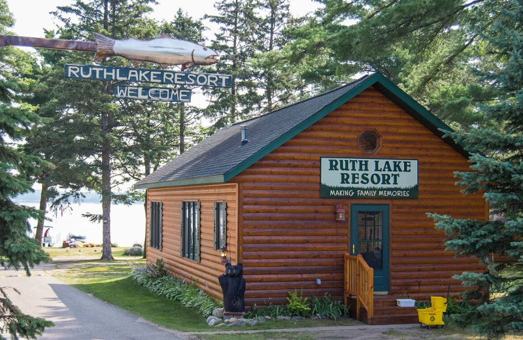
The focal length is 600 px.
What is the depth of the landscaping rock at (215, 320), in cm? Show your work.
Endpoints: (207, 317), (222, 322)
Actual size ≈ 34.7 cm
Apparent size = √((222 - 207)² + (322 - 317)²) = 16 px
Depth = focal length × actual size / apparent size = 600 × 34.7 / 16 = 1301.2 cm
